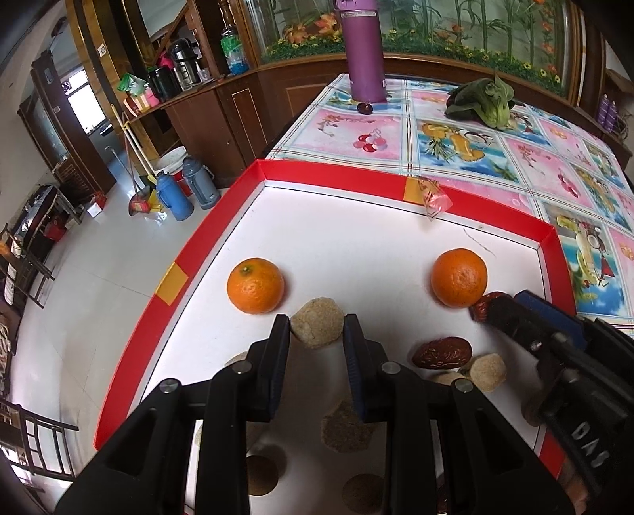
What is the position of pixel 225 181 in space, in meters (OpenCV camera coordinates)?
(-0.595, -0.534, 1.499)

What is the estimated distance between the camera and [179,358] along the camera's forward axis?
5.11 inches

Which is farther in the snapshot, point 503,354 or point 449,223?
point 449,223

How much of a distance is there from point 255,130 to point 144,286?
112.3cm

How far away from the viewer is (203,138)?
122.6 cm

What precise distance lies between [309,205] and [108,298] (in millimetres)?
1713

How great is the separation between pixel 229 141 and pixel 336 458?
1.467 m

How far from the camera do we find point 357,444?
0.271 feet

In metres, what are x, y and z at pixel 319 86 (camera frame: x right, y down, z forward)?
(0.024, -0.871, 0.993)

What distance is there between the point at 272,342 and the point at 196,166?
4.841ft

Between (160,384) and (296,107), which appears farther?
(296,107)

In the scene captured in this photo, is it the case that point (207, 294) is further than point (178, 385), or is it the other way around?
point (207, 294)

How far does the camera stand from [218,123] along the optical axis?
3.687 ft

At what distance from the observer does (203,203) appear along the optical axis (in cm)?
143.5

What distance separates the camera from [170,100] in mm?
995

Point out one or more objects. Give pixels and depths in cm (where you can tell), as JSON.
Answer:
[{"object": "red-rimmed tray", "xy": [333, 174], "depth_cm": 18.0}, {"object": "purple flask", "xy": [365, 48]}, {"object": "tan round fruit", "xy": [317, 323], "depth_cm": 11.4}]

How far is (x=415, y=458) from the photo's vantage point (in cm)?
4.0

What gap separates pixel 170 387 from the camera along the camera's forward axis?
2.47 inches
